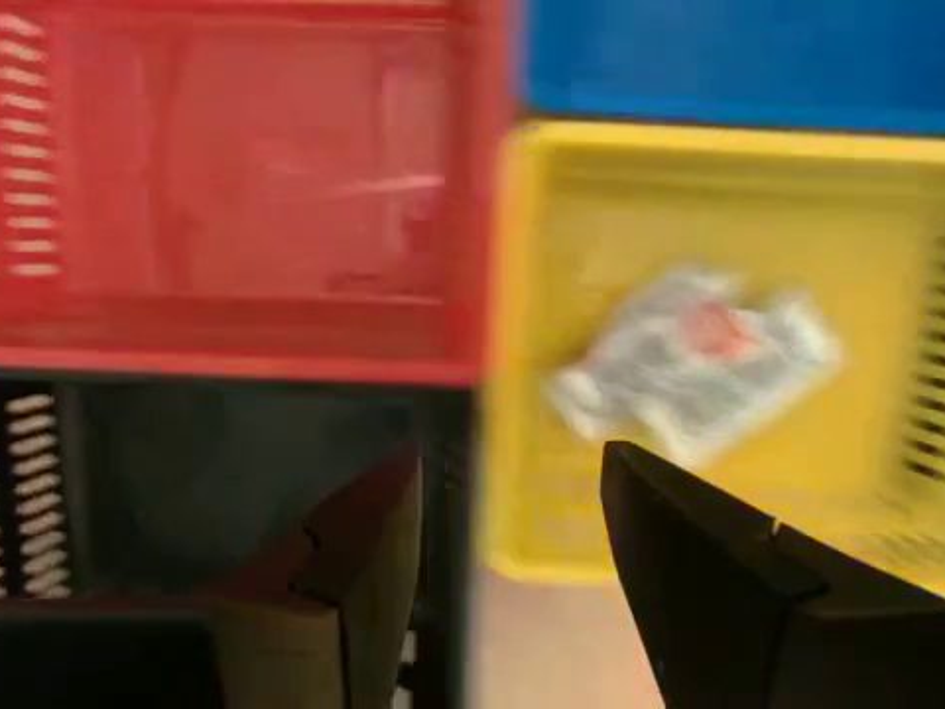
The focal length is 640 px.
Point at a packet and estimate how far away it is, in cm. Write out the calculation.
Position in the image: (693, 363)
Opposite edges: (592, 438), (787, 291)
Size in pixels = √((787 − 592)² + (438 − 291)²) = 244 px
Real size ≈ 7.6 cm
Distance from the camera = focal length × real size ÷ size in pixels = 640 × 7.6 ÷ 244 = 19.9 cm
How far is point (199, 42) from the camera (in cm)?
19.4
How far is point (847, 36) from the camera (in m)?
0.189
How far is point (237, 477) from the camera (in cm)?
21.8
